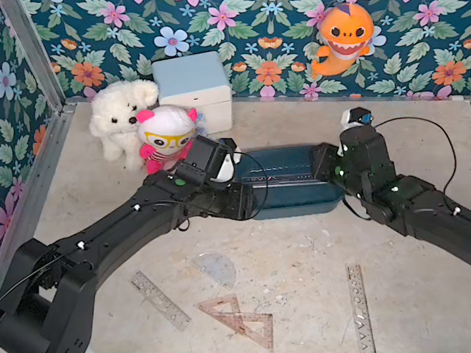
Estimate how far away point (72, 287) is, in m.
0.443
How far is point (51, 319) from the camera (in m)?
0.447
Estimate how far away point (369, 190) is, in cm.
66.6
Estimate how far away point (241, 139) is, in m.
1.151
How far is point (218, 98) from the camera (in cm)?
107.1
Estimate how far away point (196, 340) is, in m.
0.833
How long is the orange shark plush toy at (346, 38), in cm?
16.5
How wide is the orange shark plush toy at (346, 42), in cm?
10.8
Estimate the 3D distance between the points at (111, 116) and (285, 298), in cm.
52.6
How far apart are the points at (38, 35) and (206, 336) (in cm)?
82.1
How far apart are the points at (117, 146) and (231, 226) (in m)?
0.337
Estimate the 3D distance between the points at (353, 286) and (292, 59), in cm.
58.5
